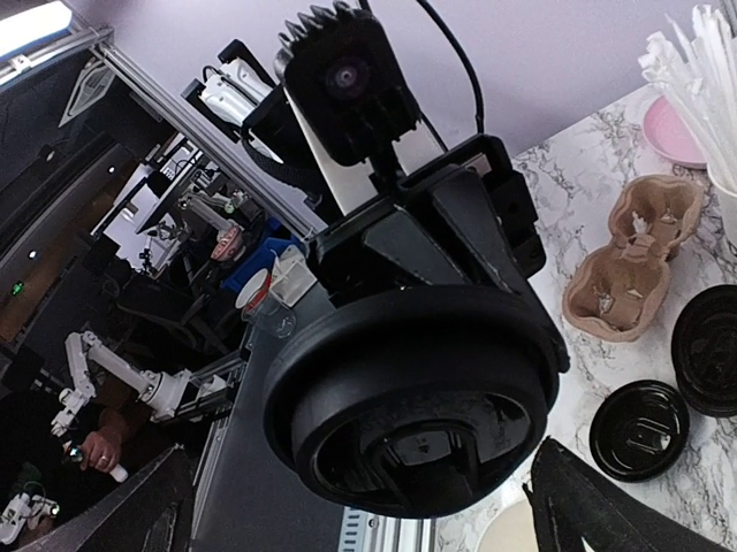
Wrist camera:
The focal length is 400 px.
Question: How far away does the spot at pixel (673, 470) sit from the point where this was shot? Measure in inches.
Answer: Around 8.7 inches.

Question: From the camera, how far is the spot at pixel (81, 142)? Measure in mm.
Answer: Around 3959 millimeters.

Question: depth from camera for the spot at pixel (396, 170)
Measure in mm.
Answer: Around 165 millimeters.

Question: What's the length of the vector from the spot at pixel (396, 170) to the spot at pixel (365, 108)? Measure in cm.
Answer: Around 4.4 centimeters.

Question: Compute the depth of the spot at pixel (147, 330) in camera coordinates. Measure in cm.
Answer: Around 249.1 centimeters.

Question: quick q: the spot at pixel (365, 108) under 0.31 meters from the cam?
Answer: Yes.

